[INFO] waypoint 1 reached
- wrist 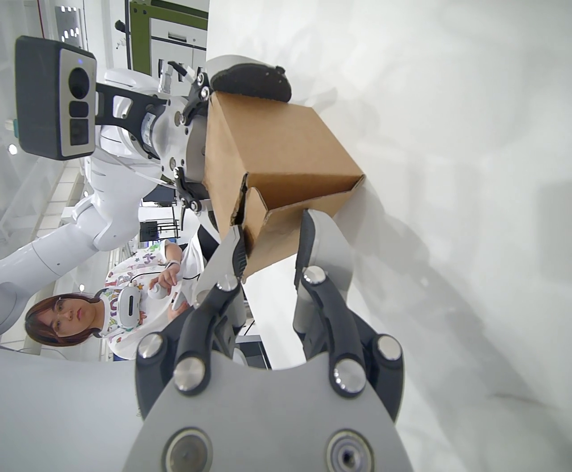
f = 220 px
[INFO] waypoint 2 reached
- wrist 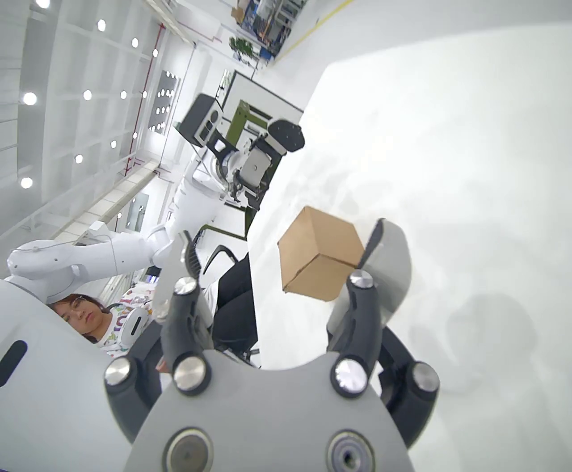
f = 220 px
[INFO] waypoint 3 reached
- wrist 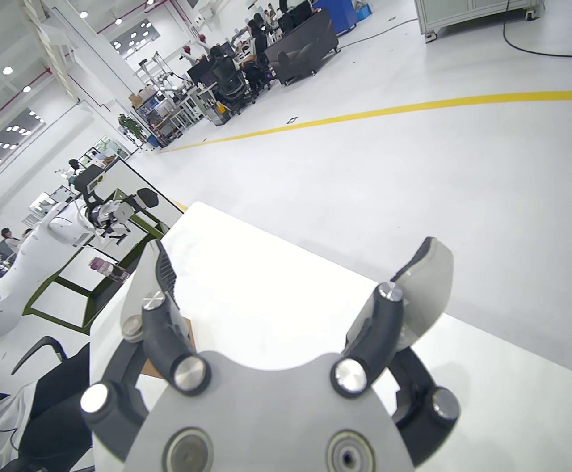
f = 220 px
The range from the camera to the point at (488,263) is 718 mm.
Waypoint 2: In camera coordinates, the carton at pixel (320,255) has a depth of 223 mm.
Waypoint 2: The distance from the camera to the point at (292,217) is 493 mm.
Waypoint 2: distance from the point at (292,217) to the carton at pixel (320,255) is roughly 274 mm
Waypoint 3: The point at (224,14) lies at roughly 4226 mm from the camera.
